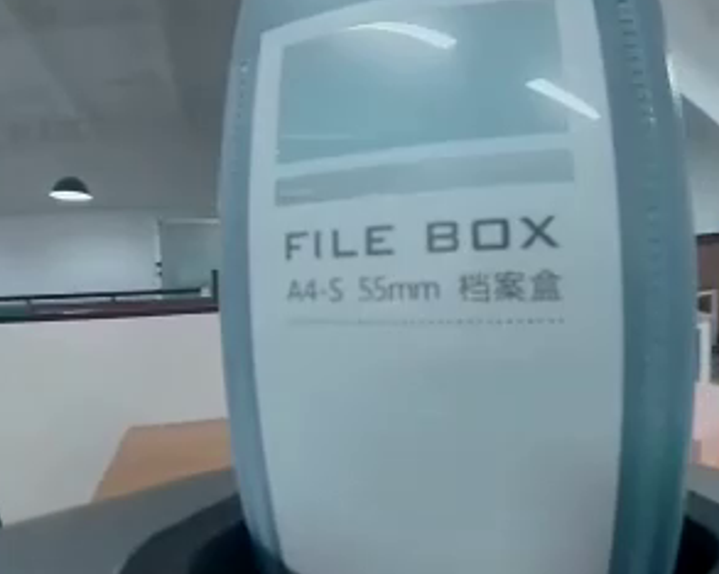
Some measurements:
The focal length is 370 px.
The picture puts point (153, 1) at a depth of 272.9cm.
The estimated distance from point (666, 136) to point (202, 337) is 79.0cm.
Given point (555, 293) and point (239, 359), the farther one from the lens is point (239, 359).
